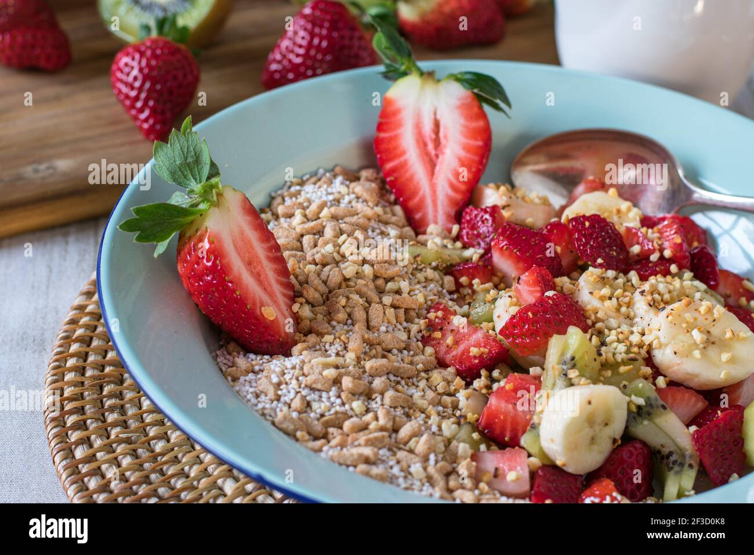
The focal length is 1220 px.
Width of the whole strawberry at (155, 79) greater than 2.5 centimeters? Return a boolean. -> True
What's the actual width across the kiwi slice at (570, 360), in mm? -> Approx. 20 millimeters
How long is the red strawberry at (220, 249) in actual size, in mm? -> Approx. 74 millimeters
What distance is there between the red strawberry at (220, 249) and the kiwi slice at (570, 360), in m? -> Approx. 0.112 meters
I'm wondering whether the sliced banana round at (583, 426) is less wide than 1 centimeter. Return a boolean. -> False
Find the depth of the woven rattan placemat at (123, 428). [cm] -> Approx. 38.6 centimeters
